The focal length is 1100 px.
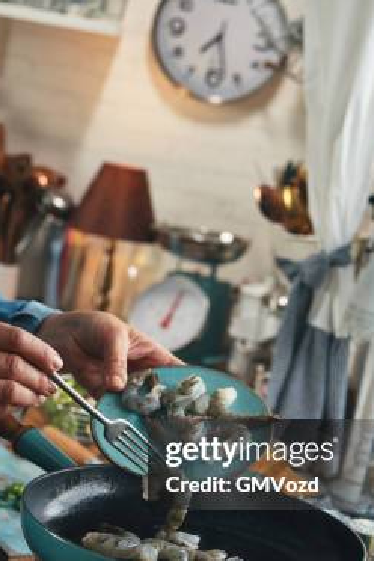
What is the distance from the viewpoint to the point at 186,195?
136 inches

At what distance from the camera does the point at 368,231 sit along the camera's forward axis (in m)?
2.90

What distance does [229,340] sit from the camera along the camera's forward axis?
10.7 ft

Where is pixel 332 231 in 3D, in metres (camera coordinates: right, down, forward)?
(0.31, -0.11, 2.36)

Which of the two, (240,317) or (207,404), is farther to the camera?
(240,317)

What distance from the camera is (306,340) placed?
94.2 inches

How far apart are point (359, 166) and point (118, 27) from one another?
3.64 ft

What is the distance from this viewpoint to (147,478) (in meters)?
1.24

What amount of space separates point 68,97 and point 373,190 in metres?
1.14

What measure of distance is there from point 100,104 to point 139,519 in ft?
7.58

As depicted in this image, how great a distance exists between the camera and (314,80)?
245cm

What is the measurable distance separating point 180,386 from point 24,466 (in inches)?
19.9

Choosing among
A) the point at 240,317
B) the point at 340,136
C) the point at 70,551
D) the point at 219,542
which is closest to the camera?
the point at 70,551

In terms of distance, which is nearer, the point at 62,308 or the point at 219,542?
the point at 219,542

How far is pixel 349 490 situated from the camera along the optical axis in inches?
80.7

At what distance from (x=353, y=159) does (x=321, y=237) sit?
19cm

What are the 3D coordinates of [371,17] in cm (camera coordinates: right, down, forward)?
(37, -53, 223)

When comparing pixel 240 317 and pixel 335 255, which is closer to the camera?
pixel 335 255

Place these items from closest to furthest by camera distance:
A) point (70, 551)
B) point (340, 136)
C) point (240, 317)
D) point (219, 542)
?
point (70, 551)
point (219, 542)
point (340, 136)
point (240, 317)

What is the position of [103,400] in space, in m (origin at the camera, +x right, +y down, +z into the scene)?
(-0.10, 0.15, 1.36)

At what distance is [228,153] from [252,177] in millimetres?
106

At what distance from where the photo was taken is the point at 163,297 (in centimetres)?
316

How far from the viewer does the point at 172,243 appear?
3094mm
